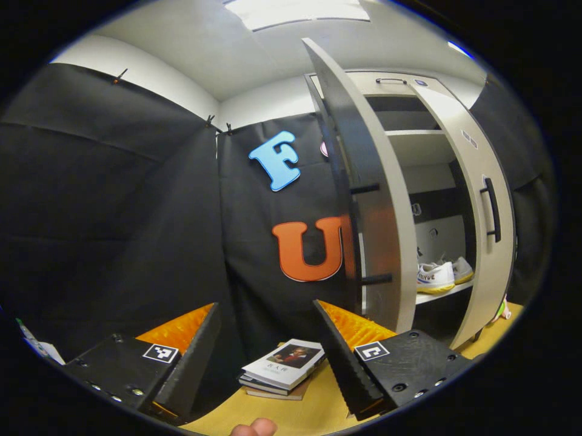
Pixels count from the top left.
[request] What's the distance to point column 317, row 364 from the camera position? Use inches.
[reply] Roughly 16.3 inches from the viewpoint.
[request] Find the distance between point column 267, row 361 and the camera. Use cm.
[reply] Point column 267, row 361 sits about 42.1 centimeters away.
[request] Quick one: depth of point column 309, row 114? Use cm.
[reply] The camera is 98.3 centimeters from point column 309, row 114.
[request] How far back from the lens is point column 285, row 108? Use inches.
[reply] Looks like 53.7 inches.
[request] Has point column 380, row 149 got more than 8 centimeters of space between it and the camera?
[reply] Yes
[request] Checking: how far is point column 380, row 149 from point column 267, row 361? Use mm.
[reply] approx 628 millimeters
